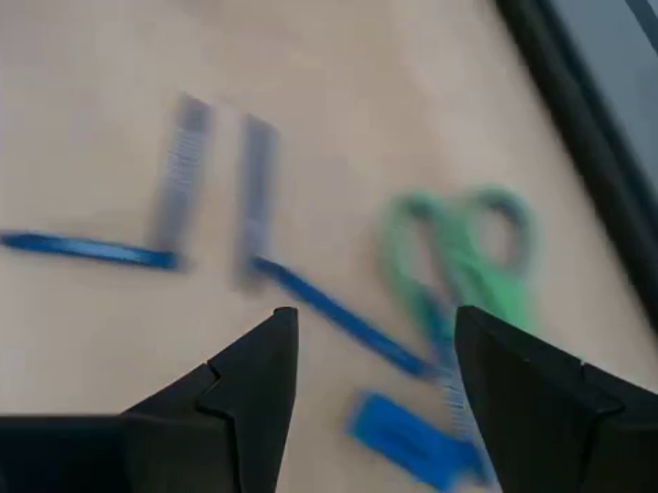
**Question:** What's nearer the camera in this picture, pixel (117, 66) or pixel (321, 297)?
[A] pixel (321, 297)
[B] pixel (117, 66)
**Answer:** [A] pixel (321, 297)

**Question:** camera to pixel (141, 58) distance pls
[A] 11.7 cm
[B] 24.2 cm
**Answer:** [B] 24.2 cm

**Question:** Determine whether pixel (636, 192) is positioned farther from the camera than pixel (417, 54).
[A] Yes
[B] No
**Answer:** [B] No

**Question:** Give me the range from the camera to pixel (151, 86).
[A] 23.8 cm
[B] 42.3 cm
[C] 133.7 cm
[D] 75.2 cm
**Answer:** [A] 23.8 cm

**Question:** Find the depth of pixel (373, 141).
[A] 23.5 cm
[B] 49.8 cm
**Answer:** [A] 23.5 cm

